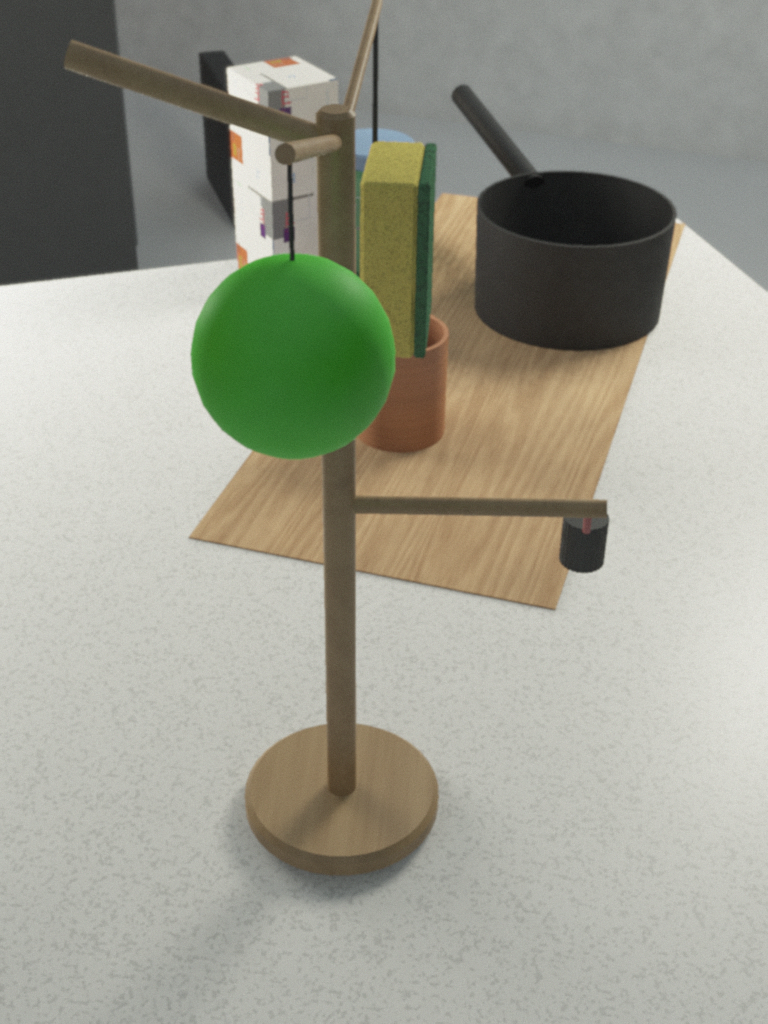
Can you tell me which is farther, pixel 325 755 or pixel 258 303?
pixel 325 755

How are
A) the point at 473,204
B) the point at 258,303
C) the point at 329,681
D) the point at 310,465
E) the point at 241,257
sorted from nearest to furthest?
1. the point at 258,303
2. the point at 329,681
3. the point at 310,465
4. the point at 241,257
5. the point at 473,204

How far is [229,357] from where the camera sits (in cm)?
42.6

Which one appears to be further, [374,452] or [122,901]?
[374,452]

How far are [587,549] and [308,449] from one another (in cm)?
23.2

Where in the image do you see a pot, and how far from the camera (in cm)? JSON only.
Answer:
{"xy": [561, 276], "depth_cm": 113.2}

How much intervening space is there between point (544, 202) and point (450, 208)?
17.9 cm

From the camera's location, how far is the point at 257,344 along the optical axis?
1.384 ft

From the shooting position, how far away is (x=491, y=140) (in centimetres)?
129.7

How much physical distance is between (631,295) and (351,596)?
0.58 metres

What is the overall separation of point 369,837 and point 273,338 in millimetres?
361

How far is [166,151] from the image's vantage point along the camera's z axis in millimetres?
3609

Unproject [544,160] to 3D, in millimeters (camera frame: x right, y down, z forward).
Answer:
(414, -906, 3583)

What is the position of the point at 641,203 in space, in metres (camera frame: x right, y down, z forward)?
(0.229, -0.274, 1.234)

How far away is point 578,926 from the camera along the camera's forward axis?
681 mm

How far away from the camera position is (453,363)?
1151 mm

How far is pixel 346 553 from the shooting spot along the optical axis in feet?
2.11

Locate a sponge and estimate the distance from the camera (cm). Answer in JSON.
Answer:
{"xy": [400, 237], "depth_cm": 68.4}

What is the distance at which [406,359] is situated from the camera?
991 millimetres
